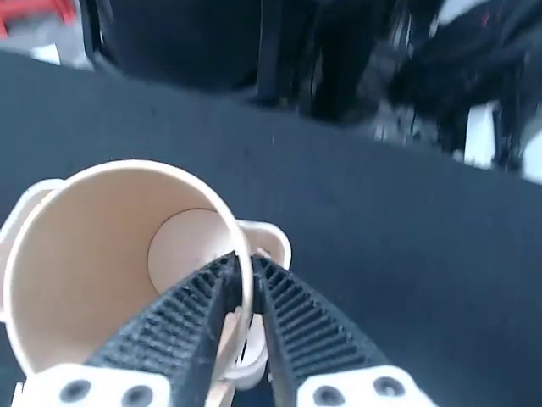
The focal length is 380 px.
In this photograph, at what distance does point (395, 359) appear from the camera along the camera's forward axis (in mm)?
309

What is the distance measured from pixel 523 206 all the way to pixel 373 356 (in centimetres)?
34.8

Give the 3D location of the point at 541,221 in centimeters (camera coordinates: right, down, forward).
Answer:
(25.1, 2.2, 35.1)

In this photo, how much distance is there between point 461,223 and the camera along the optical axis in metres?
0.351

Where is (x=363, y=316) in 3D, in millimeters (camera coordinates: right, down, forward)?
(81, 99, 322)

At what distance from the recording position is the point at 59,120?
0.401m

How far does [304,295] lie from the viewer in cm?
10.5

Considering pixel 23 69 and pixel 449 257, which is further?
pixel 23 69

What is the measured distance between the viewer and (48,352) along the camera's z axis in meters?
0.135

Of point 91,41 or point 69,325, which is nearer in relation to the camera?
point 69,325

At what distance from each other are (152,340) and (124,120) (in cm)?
35.3

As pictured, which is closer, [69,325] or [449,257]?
[69,325]

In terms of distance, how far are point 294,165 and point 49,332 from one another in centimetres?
27.1

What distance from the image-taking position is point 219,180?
14.66 inches

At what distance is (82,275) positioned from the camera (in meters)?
0.159

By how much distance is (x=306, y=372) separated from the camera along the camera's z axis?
8.2cm

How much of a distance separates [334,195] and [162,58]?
1.599 ft

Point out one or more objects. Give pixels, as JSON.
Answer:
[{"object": "held cup", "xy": [102, 255]}]
